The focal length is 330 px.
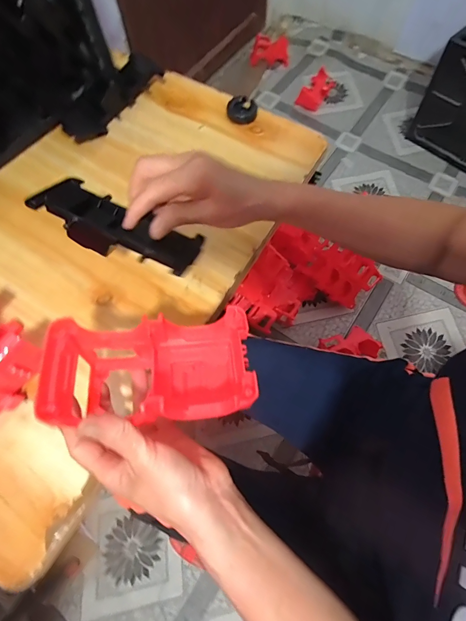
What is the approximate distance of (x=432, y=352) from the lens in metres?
0.904

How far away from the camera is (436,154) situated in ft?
3.825

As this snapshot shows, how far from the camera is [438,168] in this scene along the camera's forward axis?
3.783 ft

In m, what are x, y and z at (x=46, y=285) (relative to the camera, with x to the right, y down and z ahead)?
(-0.232, -0.031, 0.414)

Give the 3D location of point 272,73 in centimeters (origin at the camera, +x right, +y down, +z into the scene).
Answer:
(16.5, -97.7, 137.7)

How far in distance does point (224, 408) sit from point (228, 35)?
1.535 m

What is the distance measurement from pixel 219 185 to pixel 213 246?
155mm

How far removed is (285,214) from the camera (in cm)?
31.3

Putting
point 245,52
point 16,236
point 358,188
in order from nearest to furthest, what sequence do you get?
point 16,236
point 358,188
point 245,52

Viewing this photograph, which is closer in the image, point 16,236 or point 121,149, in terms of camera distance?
point 16,236

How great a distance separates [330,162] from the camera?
1204 millimetres

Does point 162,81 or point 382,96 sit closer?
point 162,81

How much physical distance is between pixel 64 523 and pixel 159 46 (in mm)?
1473

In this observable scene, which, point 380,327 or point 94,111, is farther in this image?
point 380,327

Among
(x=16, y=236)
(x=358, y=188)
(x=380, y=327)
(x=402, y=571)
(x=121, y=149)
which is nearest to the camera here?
(x=402, y=571)

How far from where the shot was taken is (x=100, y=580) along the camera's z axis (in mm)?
729

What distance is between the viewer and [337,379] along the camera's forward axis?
0.457m

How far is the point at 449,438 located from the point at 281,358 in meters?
0.257

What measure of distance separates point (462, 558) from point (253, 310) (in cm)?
65.2

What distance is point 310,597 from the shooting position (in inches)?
9.63

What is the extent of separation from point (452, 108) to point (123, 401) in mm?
1272

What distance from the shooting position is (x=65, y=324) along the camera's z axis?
26.1 centimetres

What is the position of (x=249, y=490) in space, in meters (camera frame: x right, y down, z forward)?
(0.022, 0.234, 0.434)
